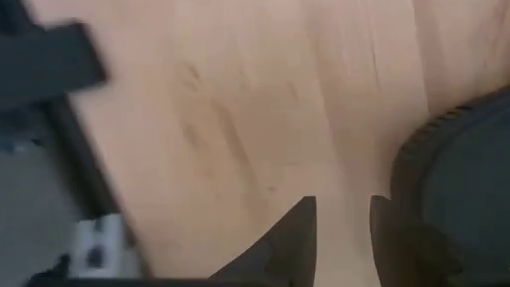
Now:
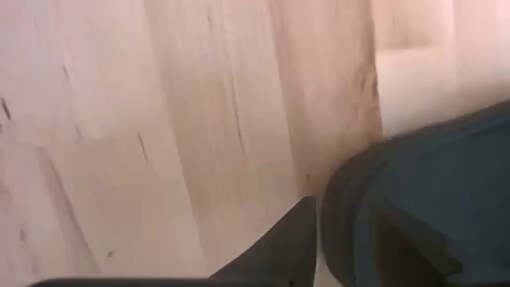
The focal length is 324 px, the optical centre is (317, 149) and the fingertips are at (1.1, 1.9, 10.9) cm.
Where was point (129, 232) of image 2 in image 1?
[286, 170]
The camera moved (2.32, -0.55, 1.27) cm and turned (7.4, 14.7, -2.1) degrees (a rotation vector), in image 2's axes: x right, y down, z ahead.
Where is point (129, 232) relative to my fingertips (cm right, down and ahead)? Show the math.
In image 1: (286, 170)
Lens distortion: small
Corrected for the turn = (286, 170) rotated by (-7.4, -14.7, 2.1) degrees = (195, 213)
Parallax in x = 195 − 129 = 66 px
Pixels from centre = 195 − 317 = -122 px
Depth = (focal length × move right − pixels from centre × move ahead) ÷ parallax = (324 × 2.32 − (-122) × 1.27) ÷ 66 = (751.68 − (-154.94)) ÷ 66 = 906.62 ÷ 66 = 13.7 cm
Right of the camera = (x − centre x) × depth ÷ focal length = (129 − 317) × 13.7 ÷ 324 = -7.9 cm
Down from the camera = (y − centre y) × depth ÷ focal length = (232 − 149) × 13.7 ÷ 324 = 3.5 cm
From the fingertips = (right, down, depth) − fingertips = (-7.9, 3.5, 13.7) − (1.1, 1.9, 10.9) = (-9.0, 1.6, 2.8) cm
Would closing now pinch that exact spot? no
